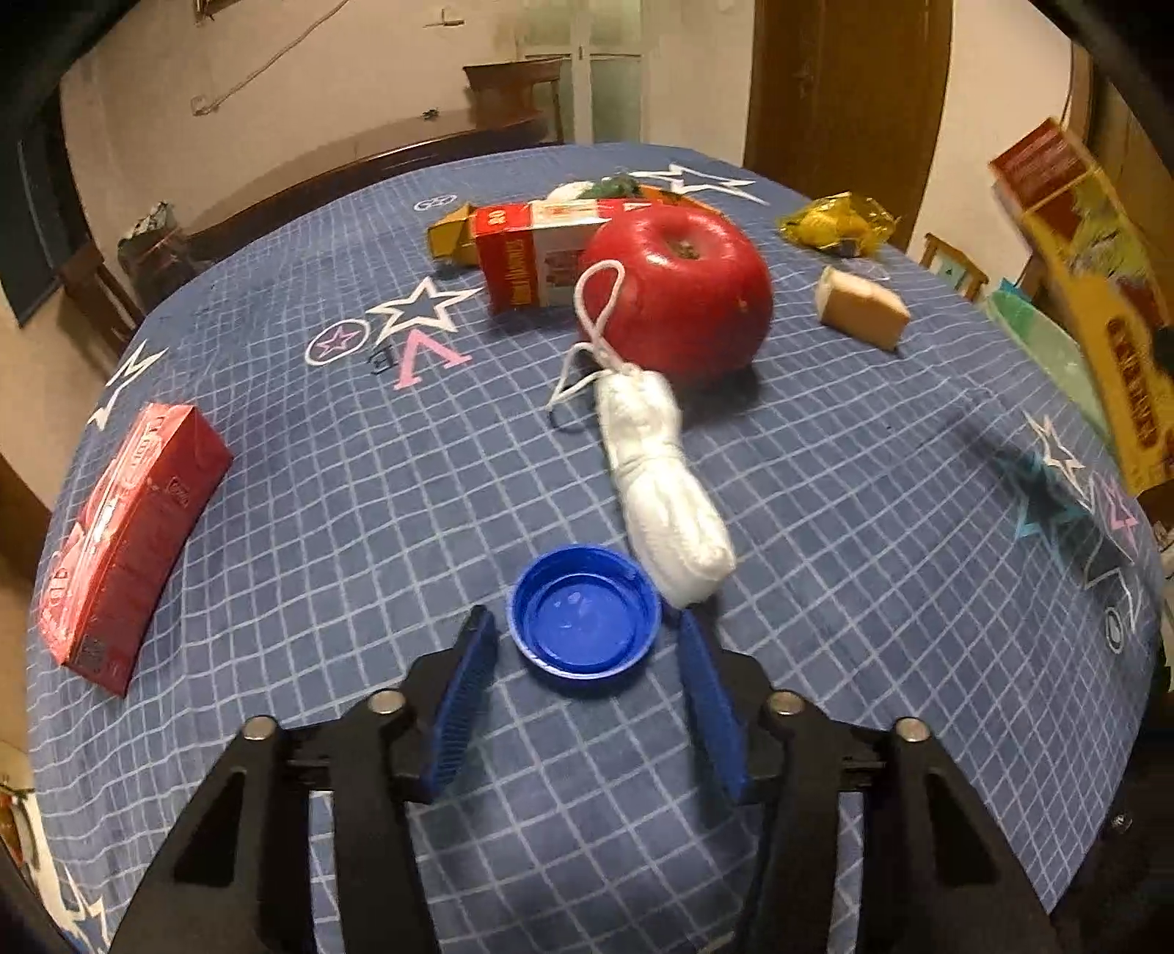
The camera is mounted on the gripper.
Operator: Which has the lower depth value, the blue bottle cap at (585, 621) or the yellow wrapper at (837, 221)? Tell me briefly.
Robot: Looks like the blue bottle cap.
Operator: Which has the lower depth value, the red apple at (676, 294) or the red-and-white carton at (536, 254)? Tell me briefly.
Robot: Looks like the red apple.
Operator: Which has the lower depth value, the beige block at (863, 309) or the white rolled wad at (661, 485)? Tell me briefly.
Robot: Looks like the white rolled wad.
Operator: Let me check the distance from the red-and-white carton at (536, 254) to the red apple at (676, 294). Tell me briefly.
Robot: Looks like 81 mm.
Operator: distance camera the blue checked tablecloth at (367, 514)
Tell me briefly.
Robot: Roughly 150 mm.
